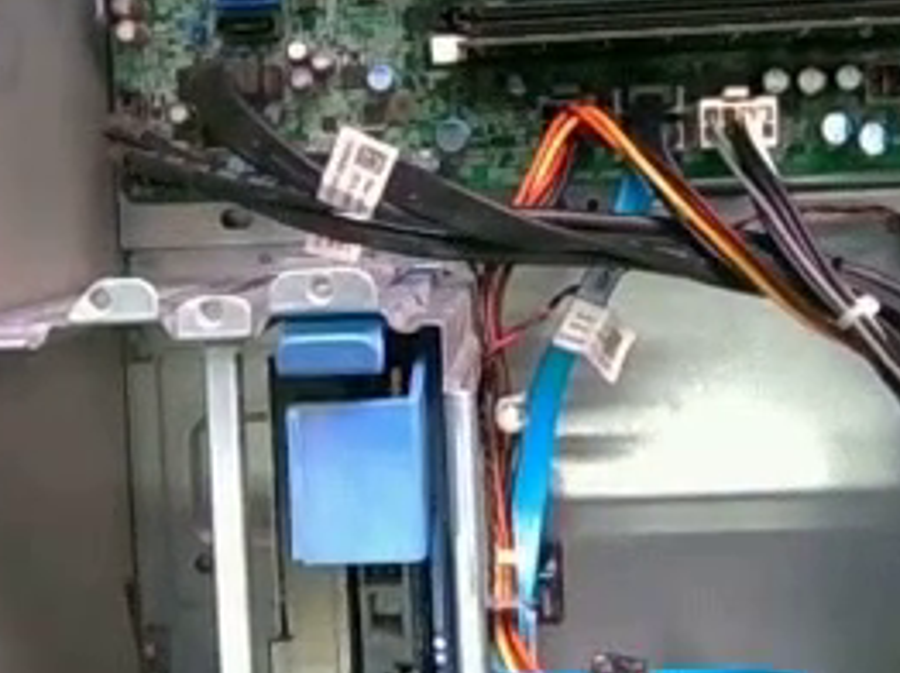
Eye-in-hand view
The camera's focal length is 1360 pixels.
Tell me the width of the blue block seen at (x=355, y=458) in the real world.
Probably around 2.2 centimetres.
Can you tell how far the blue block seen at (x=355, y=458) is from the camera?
The depth is 21.7 centimetres.
